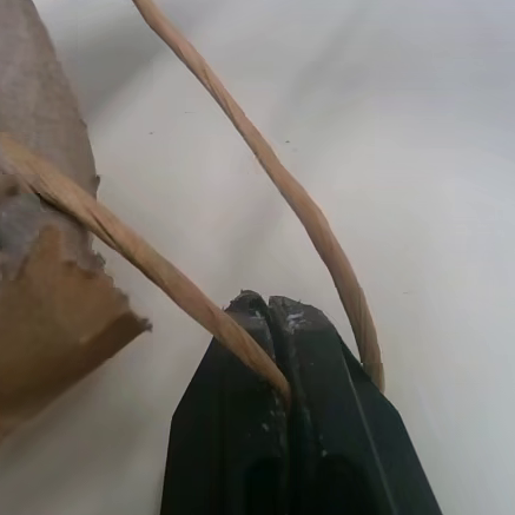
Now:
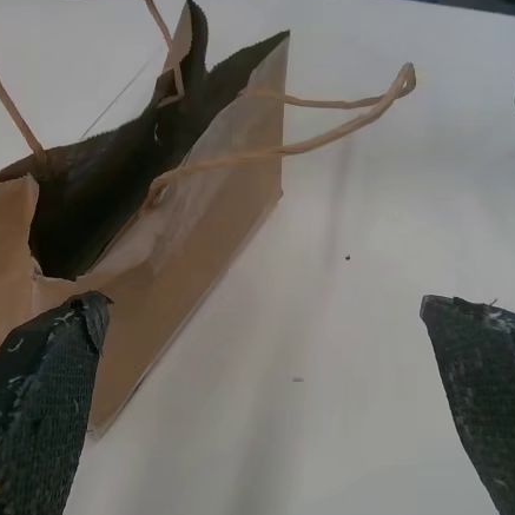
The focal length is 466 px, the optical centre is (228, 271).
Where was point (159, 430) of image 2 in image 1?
out of view
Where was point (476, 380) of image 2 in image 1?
on the gripper
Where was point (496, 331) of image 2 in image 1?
on the gripper
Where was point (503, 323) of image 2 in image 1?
on the gripper
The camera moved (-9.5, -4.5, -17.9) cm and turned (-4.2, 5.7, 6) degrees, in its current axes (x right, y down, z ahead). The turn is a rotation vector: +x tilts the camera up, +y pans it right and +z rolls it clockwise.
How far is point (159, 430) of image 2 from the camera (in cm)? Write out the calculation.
Match in image 1: out of view, so can't triangulate
Depth by eye ≈ 23.5 cm
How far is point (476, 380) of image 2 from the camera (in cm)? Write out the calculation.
Match in image 1: it moves with the camera, so can't triangulate
Depth by eye ≈ 8.2 cm
